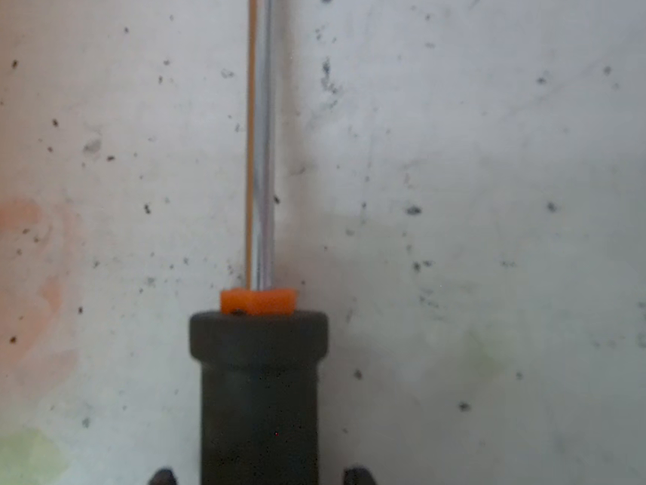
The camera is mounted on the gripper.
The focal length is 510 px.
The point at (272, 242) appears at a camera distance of 10 cm.
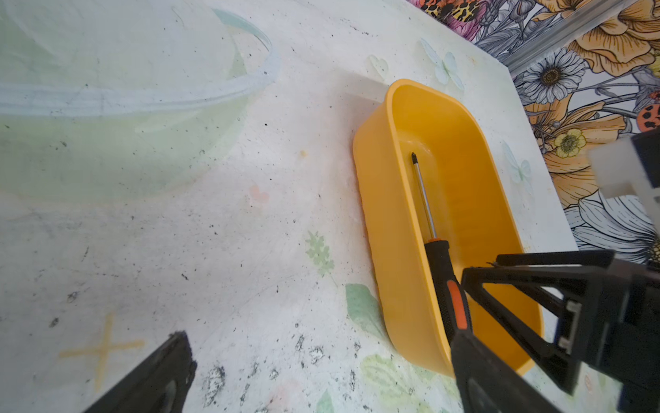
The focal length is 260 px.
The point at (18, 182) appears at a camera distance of 13 cm.
